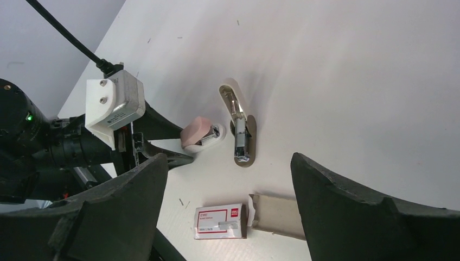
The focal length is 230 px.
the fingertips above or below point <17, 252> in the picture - above
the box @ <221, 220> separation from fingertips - 0.157 m
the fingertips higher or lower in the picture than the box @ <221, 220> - higher
